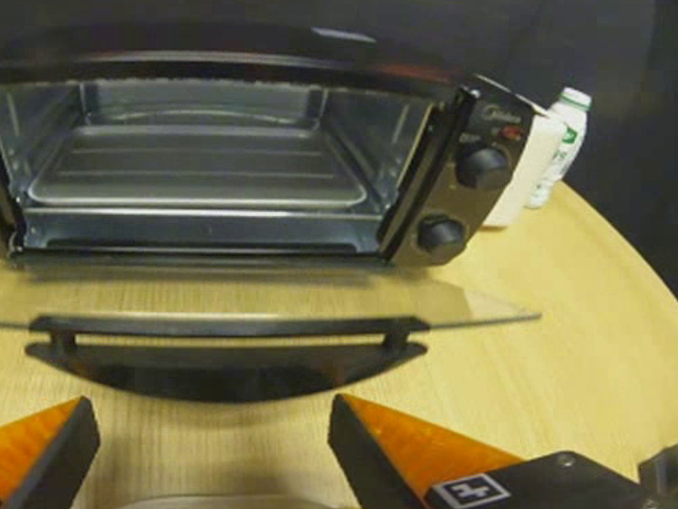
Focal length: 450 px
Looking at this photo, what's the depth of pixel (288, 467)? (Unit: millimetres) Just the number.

248

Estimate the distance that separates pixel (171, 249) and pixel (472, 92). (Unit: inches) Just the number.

10.2

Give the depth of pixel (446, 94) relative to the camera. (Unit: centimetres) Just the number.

27.1

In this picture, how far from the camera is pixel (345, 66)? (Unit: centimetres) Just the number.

24.7

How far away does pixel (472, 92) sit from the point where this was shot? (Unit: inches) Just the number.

10.7

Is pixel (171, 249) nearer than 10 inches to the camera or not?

No

